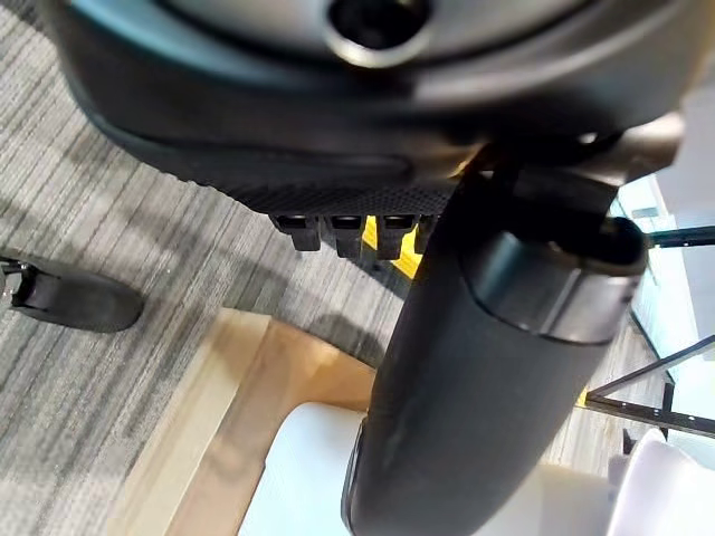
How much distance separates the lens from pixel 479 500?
0.085 m

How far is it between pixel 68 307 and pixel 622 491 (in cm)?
52.6

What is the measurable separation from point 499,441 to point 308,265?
0.533 metres

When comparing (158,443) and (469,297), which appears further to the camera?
(158,443)

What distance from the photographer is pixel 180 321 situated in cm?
47.7

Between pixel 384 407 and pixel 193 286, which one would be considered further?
pixel 193 286

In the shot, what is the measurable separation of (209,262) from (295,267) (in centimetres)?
13.2

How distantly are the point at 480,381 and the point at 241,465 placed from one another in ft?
1.165

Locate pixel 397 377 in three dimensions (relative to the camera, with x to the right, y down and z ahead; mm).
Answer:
(6, 23, 81)

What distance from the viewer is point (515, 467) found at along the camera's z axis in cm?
7.9

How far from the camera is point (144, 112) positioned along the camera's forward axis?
4.8 centimetres

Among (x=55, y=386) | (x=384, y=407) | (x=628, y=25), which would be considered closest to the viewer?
(x=628, y=25)

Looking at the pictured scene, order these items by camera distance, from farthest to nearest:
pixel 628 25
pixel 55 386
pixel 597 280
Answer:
pixel 55 386 → pixel 597 280 → pixel 628 25

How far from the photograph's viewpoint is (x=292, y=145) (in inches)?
2.01

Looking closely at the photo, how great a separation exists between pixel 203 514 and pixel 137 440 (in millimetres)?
194

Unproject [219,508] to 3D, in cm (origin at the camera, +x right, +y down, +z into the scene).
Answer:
(-15.2, 22.3, 33.2)

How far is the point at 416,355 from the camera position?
75 mm

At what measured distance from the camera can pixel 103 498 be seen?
16.72 inches

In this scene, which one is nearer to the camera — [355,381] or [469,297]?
[469,297]

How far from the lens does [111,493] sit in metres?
0.429

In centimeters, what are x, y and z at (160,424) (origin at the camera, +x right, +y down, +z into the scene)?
(-28.5, 19.1, 45.1)

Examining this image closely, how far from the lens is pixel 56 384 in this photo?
406mm

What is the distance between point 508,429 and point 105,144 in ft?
1.872
